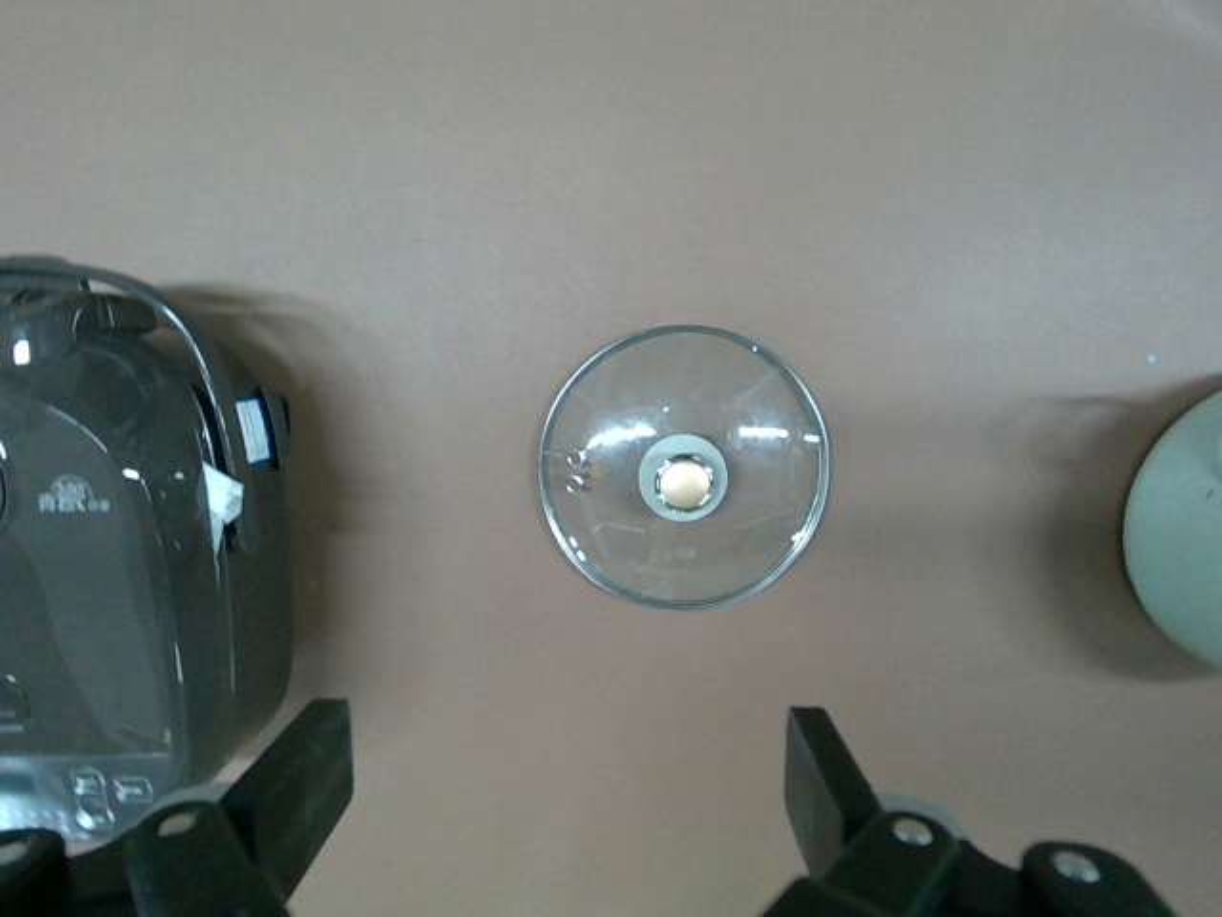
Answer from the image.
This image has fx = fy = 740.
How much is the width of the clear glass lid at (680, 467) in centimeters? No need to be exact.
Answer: 24
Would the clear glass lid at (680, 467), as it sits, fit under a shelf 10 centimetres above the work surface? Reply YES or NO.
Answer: YES.
